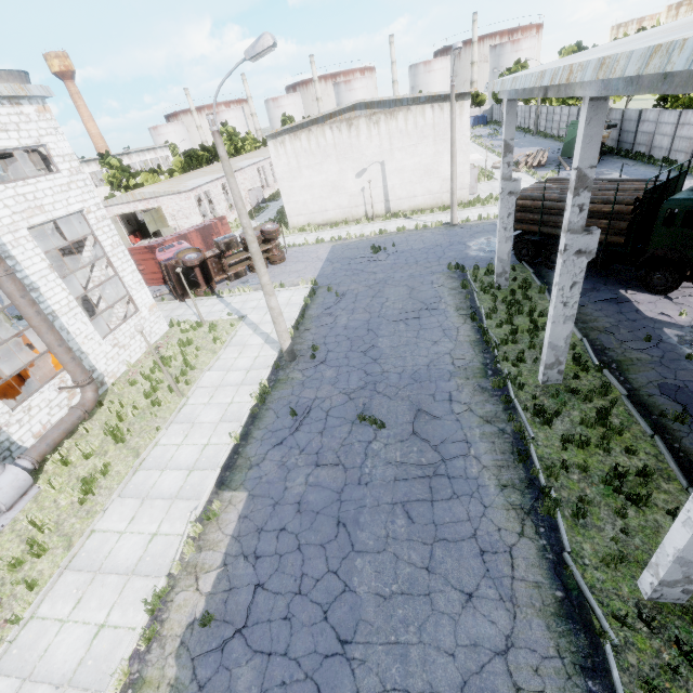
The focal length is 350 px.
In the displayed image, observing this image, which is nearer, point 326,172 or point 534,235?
point 534,235

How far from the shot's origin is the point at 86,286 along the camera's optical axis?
1875 cm

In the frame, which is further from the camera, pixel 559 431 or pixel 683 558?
pixel 559 431

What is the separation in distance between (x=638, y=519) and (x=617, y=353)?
245 inches

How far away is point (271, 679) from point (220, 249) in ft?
71.8

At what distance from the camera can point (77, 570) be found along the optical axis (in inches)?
348

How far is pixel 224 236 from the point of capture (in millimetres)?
23250

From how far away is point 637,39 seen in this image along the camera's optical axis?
7172 millimetres

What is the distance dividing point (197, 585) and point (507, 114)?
17.7 meters

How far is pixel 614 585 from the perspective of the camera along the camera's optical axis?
662 centimetres

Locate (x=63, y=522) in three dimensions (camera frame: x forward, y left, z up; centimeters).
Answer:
(1013, 828, -515)

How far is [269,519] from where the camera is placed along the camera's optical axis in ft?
29.7

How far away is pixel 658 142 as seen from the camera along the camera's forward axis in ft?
99.6

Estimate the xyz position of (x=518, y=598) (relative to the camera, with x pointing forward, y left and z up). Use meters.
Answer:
(6.72, -3.33, -4.88)

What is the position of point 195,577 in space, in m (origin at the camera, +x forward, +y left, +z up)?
(8.15, 3.55, -5.44)

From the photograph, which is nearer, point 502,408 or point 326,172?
point 502,408

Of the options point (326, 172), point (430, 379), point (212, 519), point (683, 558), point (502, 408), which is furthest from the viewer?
point (326, 172)

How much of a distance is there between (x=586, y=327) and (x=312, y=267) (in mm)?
16432

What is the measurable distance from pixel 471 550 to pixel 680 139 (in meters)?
38.1

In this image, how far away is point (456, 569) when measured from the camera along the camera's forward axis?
7.32 m

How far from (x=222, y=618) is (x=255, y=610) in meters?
0.70

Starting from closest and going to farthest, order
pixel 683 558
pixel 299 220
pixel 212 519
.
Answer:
pixel 683 558 < pixel 212 519 < pixel 299 220

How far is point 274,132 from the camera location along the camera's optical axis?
1129 inches
